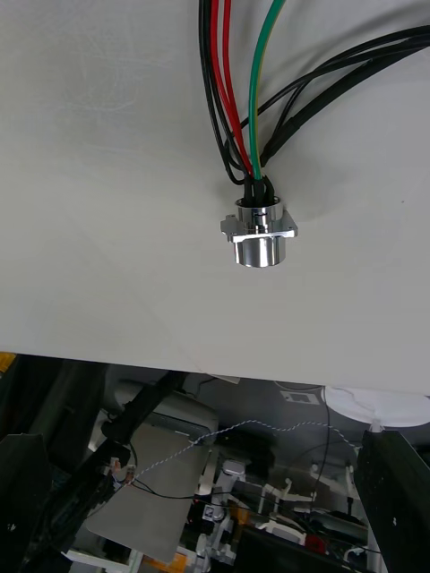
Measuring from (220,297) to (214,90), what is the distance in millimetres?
136

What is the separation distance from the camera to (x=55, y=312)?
13.12 inches

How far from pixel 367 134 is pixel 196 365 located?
247 mm

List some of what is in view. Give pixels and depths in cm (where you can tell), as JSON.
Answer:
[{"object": "socket", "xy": [259, 235], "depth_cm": 15.7}, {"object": "wires", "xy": [255, 98]}]

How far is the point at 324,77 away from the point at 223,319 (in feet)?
0.56

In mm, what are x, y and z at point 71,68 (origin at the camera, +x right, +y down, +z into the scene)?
(-62, -96, 153)

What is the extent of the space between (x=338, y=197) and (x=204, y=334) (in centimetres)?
16.0

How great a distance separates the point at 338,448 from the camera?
79.40 inches

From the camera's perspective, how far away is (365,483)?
0.10 meters

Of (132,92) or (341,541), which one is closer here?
(132,92)

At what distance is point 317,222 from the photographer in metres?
0.17

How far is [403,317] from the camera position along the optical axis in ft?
0.68

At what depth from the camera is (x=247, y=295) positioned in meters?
0.23

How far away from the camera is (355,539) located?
228.3 cm

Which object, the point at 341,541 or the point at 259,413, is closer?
the point at 259,413

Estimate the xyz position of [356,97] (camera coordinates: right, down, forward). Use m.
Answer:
(0.053, -0.070, 0.129)

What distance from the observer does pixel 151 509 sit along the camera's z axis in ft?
4.54

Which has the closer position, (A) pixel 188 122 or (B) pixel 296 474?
(A) pixel 188 122
